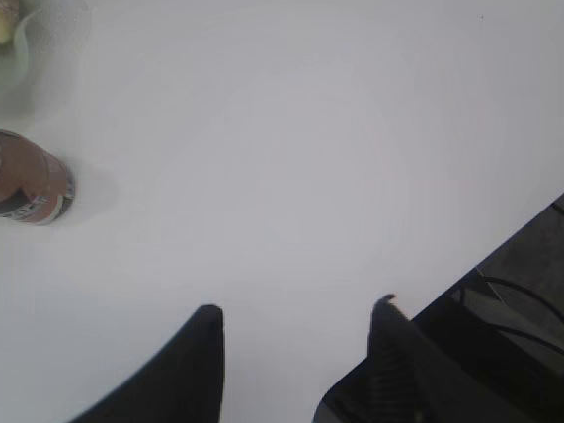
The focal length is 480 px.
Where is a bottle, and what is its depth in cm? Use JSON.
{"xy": [21, 183], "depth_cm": 32.4}
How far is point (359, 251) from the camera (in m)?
0.42
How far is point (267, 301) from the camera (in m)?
0.41
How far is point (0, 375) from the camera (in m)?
0.39
